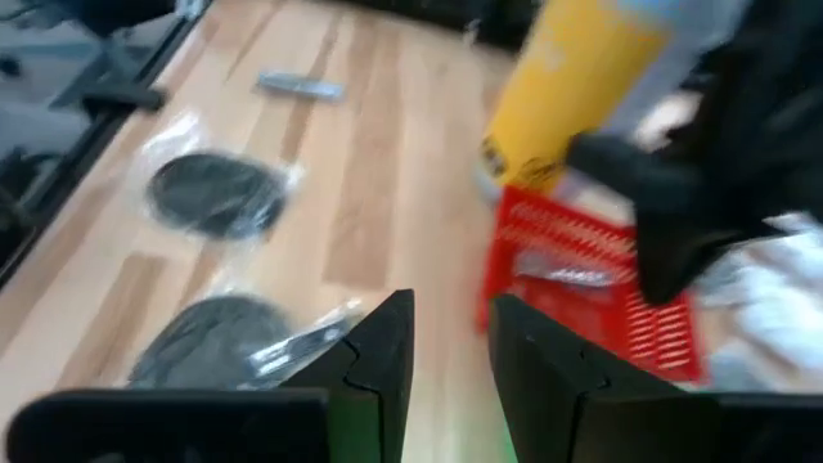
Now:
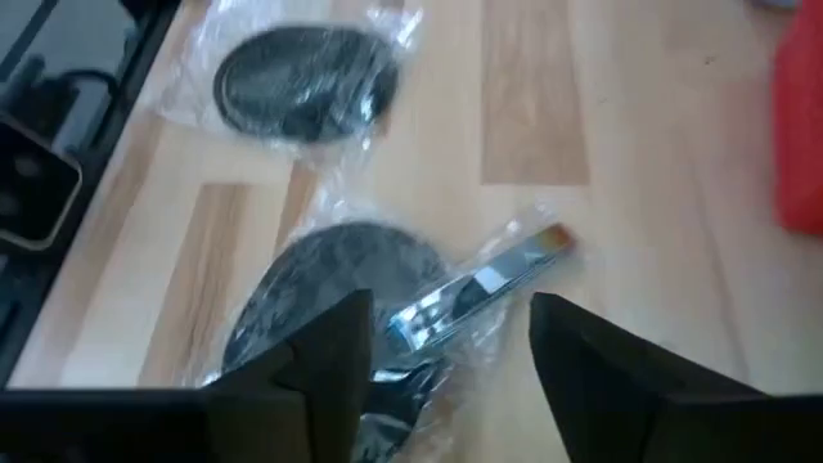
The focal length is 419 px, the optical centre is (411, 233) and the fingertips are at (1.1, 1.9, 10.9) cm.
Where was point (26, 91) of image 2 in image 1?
[6, 168]
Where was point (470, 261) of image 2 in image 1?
[306, 328]
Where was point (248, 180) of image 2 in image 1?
[166, 257]
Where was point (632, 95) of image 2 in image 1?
[420, 243]
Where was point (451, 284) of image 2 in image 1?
[292, 339]
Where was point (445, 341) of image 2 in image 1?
[281, 371]
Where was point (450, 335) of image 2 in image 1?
[285, 367]
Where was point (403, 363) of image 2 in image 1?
[255, 381]
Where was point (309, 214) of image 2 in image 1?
[206, 287]
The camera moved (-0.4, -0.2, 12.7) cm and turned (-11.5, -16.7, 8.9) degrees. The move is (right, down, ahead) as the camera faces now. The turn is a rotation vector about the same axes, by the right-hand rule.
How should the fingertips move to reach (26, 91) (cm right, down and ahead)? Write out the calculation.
Match in image 1: (6, 168)
Lens distortion: small
With the camera's turn undone = (6, 168) rotated by (11.5, 16.7, -8.9) degrees = (176, 146)
Shift in x = 176 - 26 = 150 px
Pixels from centre = 176 - 411 = -235 px
Depth = (focal length · move right - pixels from centre · move ahead) / shift = (419 · (-0.4) - (-235) · 12.7) / 150 = (-167.6 - (-2984.5)) / 150 = 2816.9 / 150 = 18.8 cm
Right of the camera ≈ -17.5 cm
Down from the camera ≈ -6.4 cm
Offset = (right, down, depth) - fingertips = (-17.5, -6.4, 18.8) - (1.1, 1.9, 10.9) = (-18.6, -8.3, 7.9) cm
Would the fingertips close on that exact spot? no
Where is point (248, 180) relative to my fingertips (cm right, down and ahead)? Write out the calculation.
Match in image 1: (166, 257)
Lens distortion: small
With the camera's turn undone = (166, 257) rotated by (11.5, 16.7, -8.9) degrees = (309, 199)
Shift in x = 309 - 248 = 61 px
Pixels from centre = 309 - 411 = -102 px
Depth = (focal length · move right - pixels from centre · move ahead) / shift = (419 · (-0.4) - (-102) · 12.7) / 61 = (-167.6 - (-1295.4)) / 61 = 1127.8 / 61 = 18.5 cm
Right of the camera = (x - centre x) · depth / focal length = (248 - 411) · 18.5 / 419 = -7.2 cm
Down from the camera = (y - centre y) · depth / focal length = (180 - 233) · 18.5 / 419 = -2.3 cm
Offset = (right, down, depth) - fingertips = (-7.2, -2.3, 18.5) - (1.1, 1.9, 10.9) = (-8.3, -4.2, 7.6) cm
Would the fingertips close on that exact spot? no
